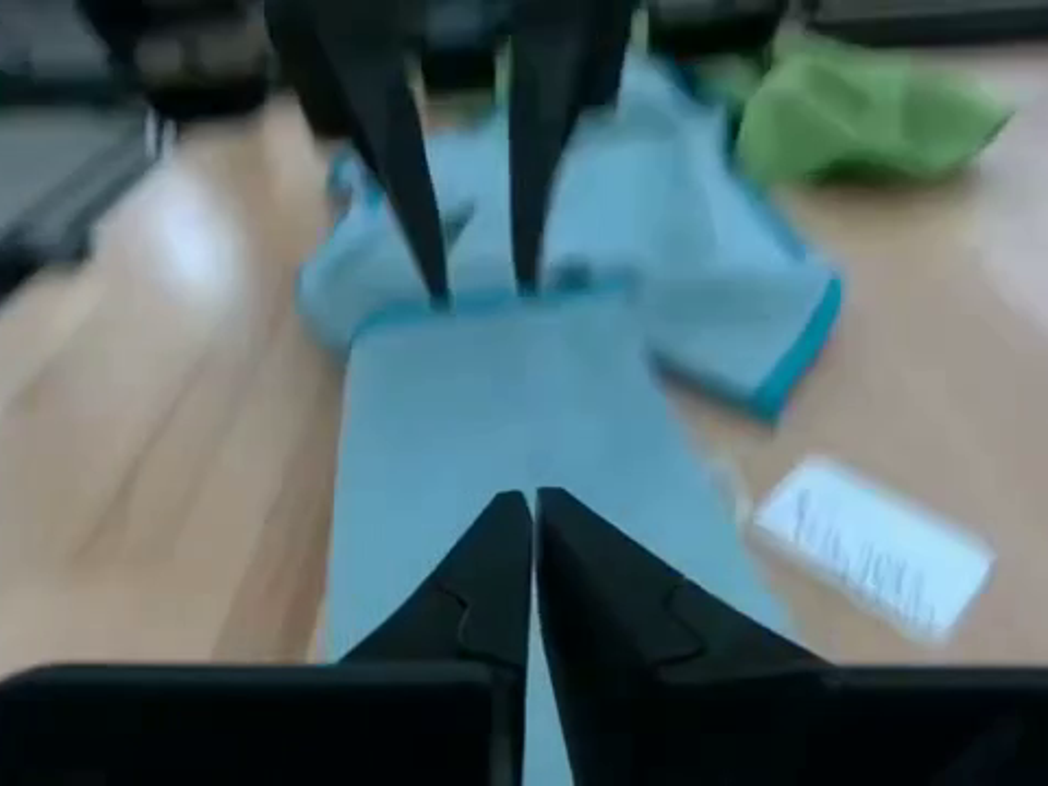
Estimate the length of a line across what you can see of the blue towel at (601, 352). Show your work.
Physical span ≈ 16.0 cm
Endpoints: (350, 366), (820, 341)
Apparent span = √((820 - 350)² + (366 - 341)²) = 471 px
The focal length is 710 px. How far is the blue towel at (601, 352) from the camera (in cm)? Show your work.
Distance from the camera = focal length · physical span / apparent span = 710 · 16.0 / 471 = 24.1 cm
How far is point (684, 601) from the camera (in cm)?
6.9
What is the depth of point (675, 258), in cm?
28.2
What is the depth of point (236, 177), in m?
0.427
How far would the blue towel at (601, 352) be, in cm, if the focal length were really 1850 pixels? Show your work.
Distance from the camera = focal length · physical span / apparent span = 1850 · 16.0 / 471 = 62.8 cm
